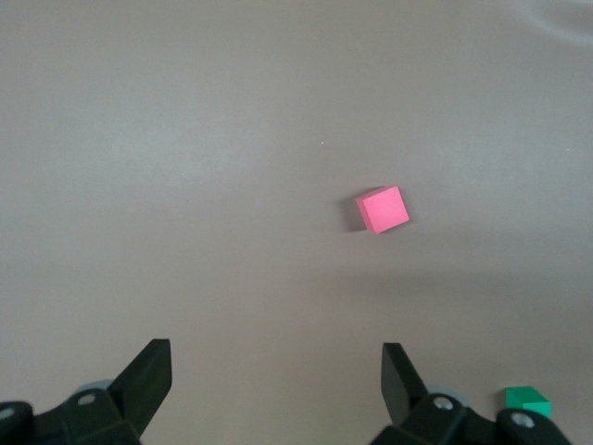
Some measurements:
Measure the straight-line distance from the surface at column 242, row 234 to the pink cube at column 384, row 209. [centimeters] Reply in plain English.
The direct distance between the surface at column 242, row 234 and the pink cube at column 384, row 209 works out to 25cm.
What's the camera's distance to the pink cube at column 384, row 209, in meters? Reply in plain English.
In this image, the depth of the pink cube at column 384, row 209 is roughly 0.57m.
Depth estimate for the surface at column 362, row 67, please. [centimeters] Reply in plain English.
Measured from the camera, the surface at column 362, row 67 is 60cm away.
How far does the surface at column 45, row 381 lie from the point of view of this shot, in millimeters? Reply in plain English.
Looking through the camera, the surface at column 45, row 381 is about 650mm away.
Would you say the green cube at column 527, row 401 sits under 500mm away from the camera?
No.
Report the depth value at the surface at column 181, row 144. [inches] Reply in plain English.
Seen from the camera, the surface at column 181, row 144 lies at a depth of 24in.
